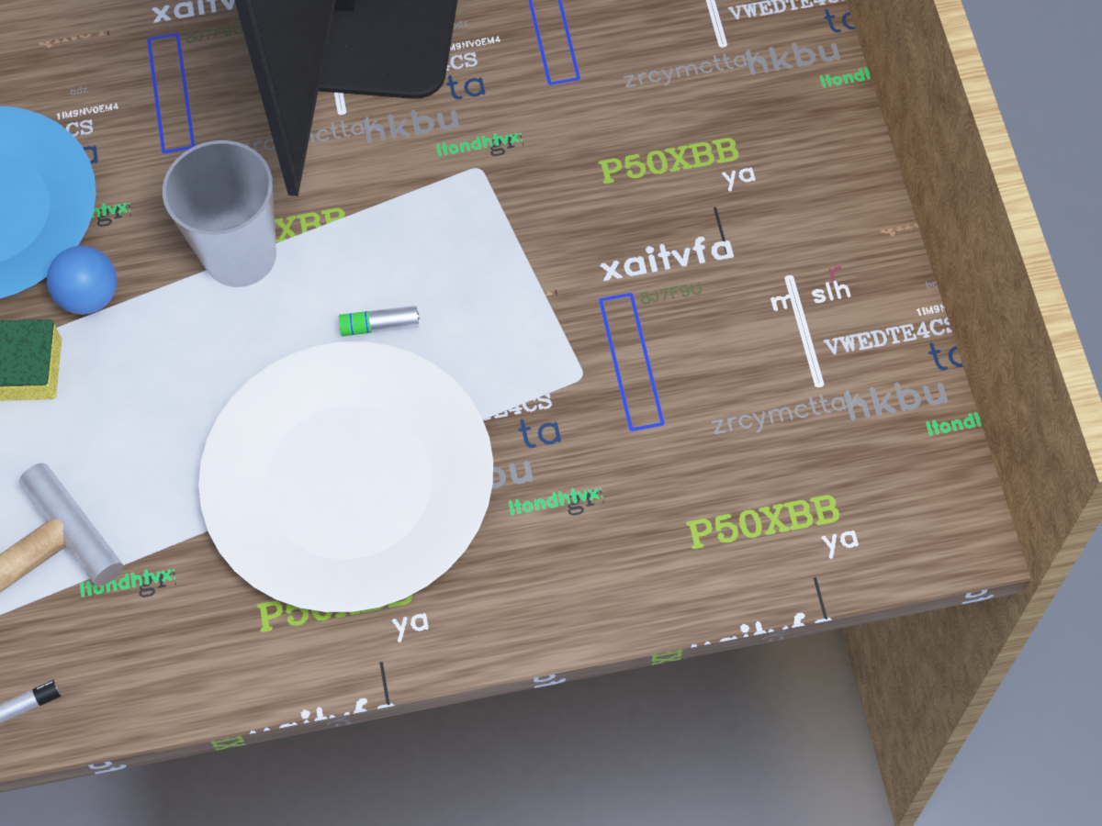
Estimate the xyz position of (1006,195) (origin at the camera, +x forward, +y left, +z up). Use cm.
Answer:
(143.0, -33.1, 15.8)

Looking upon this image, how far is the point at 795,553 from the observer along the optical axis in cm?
154.8

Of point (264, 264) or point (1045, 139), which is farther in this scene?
point (1045, 139)

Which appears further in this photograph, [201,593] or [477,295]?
[477,295]

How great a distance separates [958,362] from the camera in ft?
5.300

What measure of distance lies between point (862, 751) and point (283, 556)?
38.61 inches

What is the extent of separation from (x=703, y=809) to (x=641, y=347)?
824 mm

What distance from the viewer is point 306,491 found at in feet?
5.166

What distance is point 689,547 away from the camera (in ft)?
5.091

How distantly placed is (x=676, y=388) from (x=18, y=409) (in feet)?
1.770

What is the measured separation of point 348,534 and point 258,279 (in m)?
0.247

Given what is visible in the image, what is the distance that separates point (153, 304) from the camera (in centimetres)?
165.5

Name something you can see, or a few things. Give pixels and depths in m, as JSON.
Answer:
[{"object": "plate", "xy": [345, 476], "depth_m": 1.579}, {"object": "ball", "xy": [82, 280], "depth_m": 1.606}]

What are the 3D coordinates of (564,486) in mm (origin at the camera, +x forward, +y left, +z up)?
(1576, -11, -59)

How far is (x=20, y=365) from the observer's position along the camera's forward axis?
5.234ft

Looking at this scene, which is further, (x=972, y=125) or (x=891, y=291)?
(x=891, y=291)

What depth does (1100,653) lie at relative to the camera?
2334 mm

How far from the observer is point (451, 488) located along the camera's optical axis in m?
1.567
